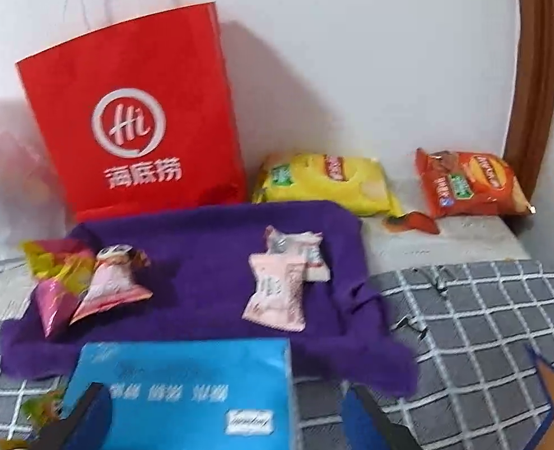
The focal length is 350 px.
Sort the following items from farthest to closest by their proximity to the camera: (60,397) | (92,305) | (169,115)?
1. (169,115)
2. (92,305)
3. (60,397)

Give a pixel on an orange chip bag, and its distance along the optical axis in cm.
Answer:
[473,184], 44.4 cm

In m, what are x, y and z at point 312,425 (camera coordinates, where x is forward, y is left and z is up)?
(0.218, -0.029, -0.141)

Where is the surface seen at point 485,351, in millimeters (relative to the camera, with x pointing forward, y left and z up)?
(260, -195, -101)

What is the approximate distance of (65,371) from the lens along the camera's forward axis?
0.237 meters

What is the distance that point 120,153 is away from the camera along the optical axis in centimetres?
36.7

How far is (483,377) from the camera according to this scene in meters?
0.237

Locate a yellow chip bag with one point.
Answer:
[327,184]

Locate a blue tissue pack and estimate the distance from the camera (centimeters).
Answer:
(192, 409), 17.5 centimeters

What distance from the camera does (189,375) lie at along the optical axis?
193 millimetres

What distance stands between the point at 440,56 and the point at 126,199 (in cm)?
47.8

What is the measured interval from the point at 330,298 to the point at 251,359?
0.123 metres

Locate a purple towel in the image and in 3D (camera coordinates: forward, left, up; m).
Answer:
[215, 274], at (0.351, 0.063, -0.051)

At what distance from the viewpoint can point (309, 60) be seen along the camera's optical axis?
1.404 ft

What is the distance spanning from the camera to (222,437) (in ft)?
0.533

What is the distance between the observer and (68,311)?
269 mm

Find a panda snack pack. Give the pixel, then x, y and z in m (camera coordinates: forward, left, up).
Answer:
(114, 279), at (0.286, 0.146, -0.046)

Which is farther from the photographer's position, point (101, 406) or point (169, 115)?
point (169, 115)

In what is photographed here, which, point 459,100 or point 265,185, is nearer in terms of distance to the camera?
point 265,185

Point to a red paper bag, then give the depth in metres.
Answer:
(142, 117), 0.344 metres

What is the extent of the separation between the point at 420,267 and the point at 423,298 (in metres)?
0.042

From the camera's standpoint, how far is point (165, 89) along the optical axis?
1.073 ft

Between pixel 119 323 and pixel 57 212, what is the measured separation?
221 millimetres
